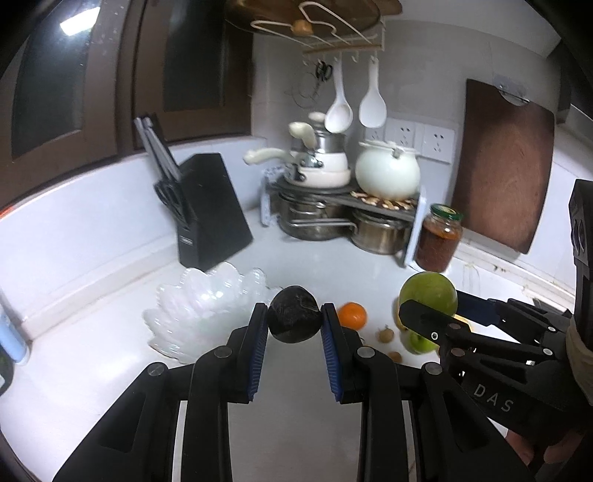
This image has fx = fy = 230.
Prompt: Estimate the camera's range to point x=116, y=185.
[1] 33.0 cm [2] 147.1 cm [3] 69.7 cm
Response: 1

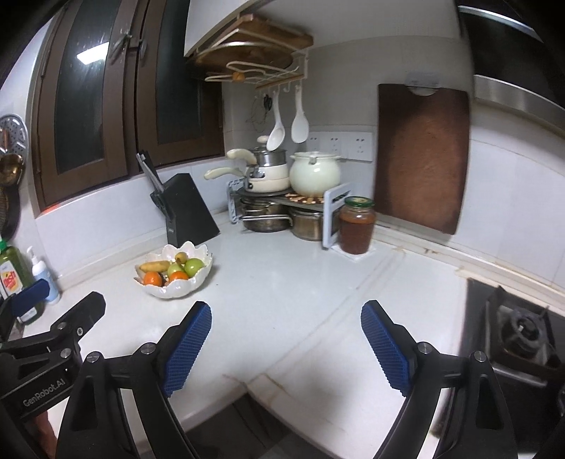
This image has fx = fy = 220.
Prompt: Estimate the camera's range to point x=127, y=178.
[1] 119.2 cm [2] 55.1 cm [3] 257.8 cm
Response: 2

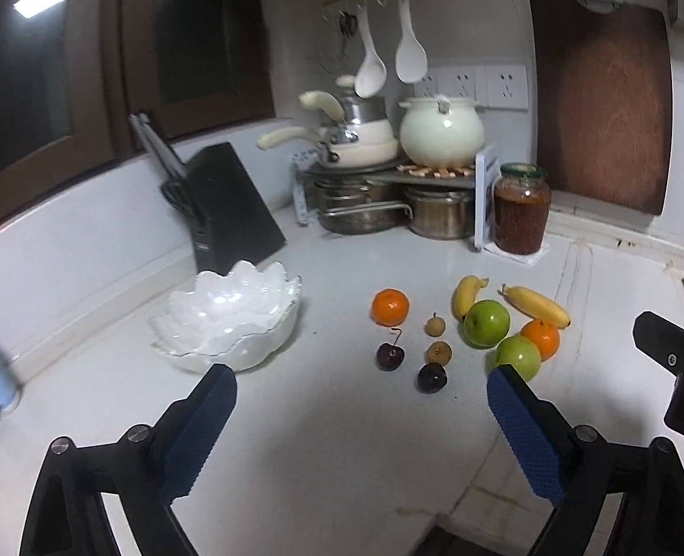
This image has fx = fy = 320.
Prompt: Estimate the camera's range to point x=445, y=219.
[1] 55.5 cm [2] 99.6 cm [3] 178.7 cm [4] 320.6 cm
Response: 1

